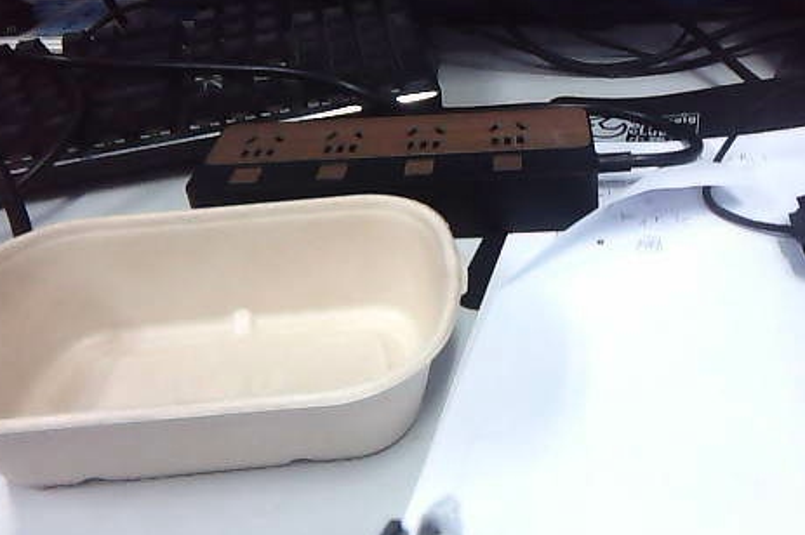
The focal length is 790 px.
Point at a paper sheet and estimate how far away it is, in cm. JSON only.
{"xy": [696, 440], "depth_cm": 26.8}
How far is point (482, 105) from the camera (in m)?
0.499
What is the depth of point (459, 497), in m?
0.255
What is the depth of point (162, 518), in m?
0.255
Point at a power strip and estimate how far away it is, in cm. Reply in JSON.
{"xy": [499, 171], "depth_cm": 36.7}
